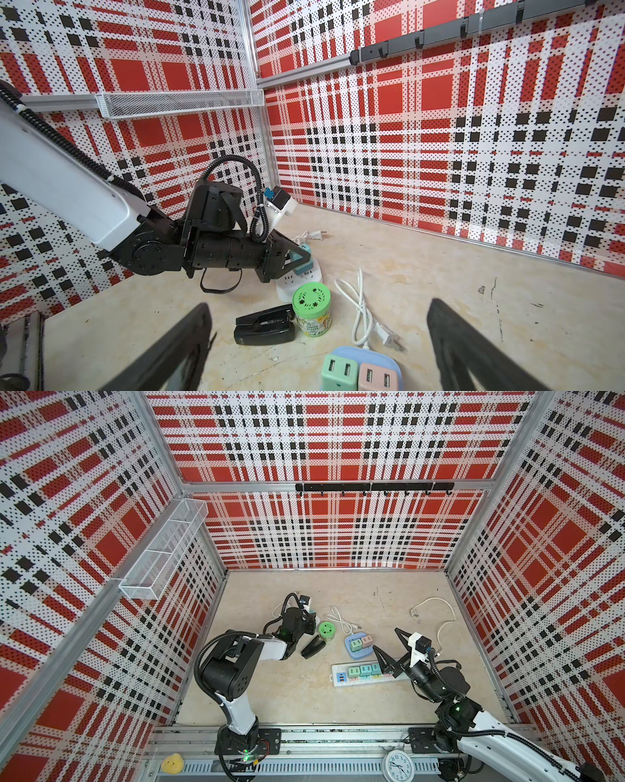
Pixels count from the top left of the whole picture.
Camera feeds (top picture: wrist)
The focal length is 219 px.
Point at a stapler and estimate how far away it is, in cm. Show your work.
Pixel: (267, 328)
Opposite edges: (233, 335), (293, 322)
Apparent span = sqrt((293 - 233)^2 + (335 - 322)^2) = 61 px
Physical span ≈ 9.9 cm
Distance from the camera = focal length * physical span / apparent span = 219 * 9.9 / 61 = 35.5 cm
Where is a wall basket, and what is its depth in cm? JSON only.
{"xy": [179, 101], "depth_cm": 64.6}
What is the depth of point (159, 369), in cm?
6.5
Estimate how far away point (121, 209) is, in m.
0.27
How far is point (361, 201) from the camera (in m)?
0.79
